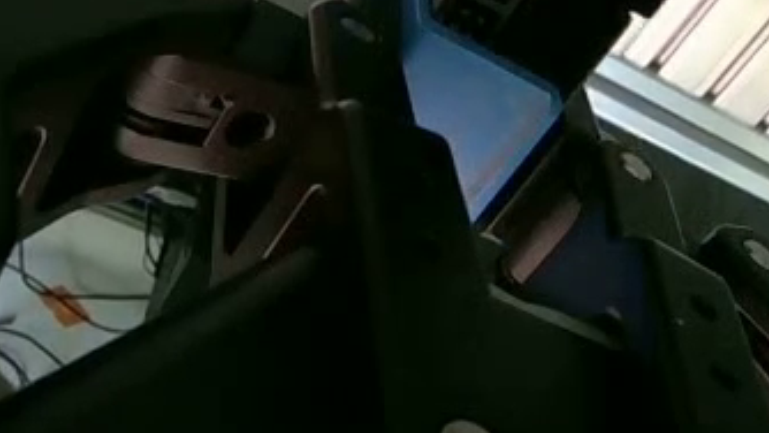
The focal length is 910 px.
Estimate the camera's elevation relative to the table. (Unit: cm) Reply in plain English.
It's 43.2 cm up.
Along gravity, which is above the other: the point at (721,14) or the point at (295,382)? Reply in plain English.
The point at (295,382) is higher.
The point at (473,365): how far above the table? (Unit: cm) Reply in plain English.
It's 38.0 cm up.
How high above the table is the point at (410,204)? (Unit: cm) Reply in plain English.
Its height is 36.3 cm.
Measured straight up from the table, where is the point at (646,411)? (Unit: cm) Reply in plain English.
Its height is 37.6 cm.
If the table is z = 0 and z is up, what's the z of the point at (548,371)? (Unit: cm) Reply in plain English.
Its height is 37.4 cm.
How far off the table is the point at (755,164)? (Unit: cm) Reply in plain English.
Its height is 0.0 cm.
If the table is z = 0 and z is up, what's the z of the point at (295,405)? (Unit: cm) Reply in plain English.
It's 38.5 cm up.
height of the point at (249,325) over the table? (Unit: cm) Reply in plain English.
It's 37.9 cm up.
